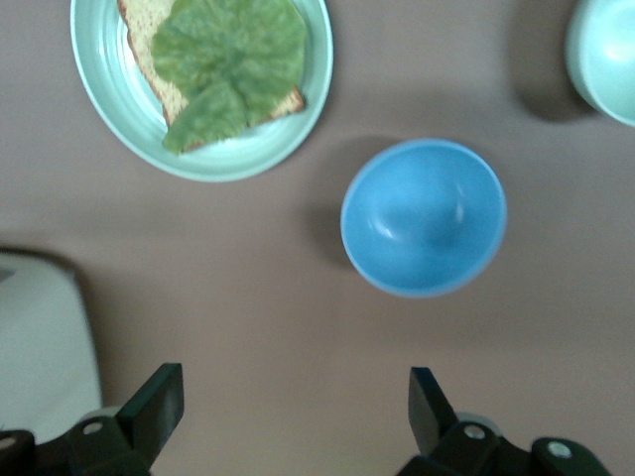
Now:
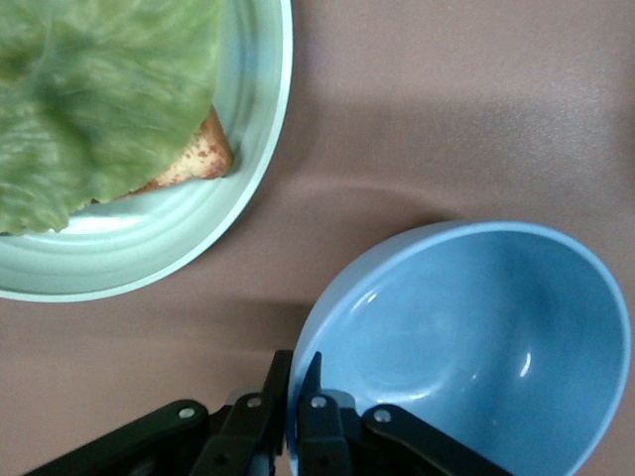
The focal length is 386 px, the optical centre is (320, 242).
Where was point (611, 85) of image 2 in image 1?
[487, 52]
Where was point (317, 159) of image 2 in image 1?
[343, 101]
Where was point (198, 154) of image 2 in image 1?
[290, 100]
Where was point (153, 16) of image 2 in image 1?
[270, 39]
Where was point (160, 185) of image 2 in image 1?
[272, 117]
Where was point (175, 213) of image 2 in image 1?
[274, 134]
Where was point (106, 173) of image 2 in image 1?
[253, 111]
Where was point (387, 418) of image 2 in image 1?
on the gripper
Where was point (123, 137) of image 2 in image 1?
[259, 94]
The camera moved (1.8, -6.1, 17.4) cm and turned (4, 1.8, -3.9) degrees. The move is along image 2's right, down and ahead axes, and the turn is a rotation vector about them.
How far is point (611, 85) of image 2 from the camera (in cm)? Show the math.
Same point in image 1: (487, 52)
Lens distortion: small
With the camera's turn undone = (487, 52) rotated by (-4, -1.8, 3.9) degrees = (479, 97)
Shift in x = 479 - 611 = -132 px
Pixels from centre = 479 - 320 = 159 px
Depth = (focal length * move right - pixels from centre * move ahead) / shift = (386 * 1.8 - 159 * 17.4) / (-132) = (694.8 - 2766.6) / (-132) = -2071.8 / (-132) = 15.7 cm
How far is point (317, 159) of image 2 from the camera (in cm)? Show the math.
Same point in image 1: (343, 101)
Lens distortion: small
With the camera's turn undone = (343, 101) rotated by (-4, -1.8, 3.9) degrees = (339, 132)
Shift in y = 132 - 159 = -27 px
Pixels from centre = 132 - 242 = -110 px
Depth = (focal length * move down - pixels from centre * move ahead) / shift = (386 * (-6.1) - (-110) * 17.4) / (-27) = (-2354.6 - (-1914)) / (-27) = -440.6 / (-27) = 16.3 cm
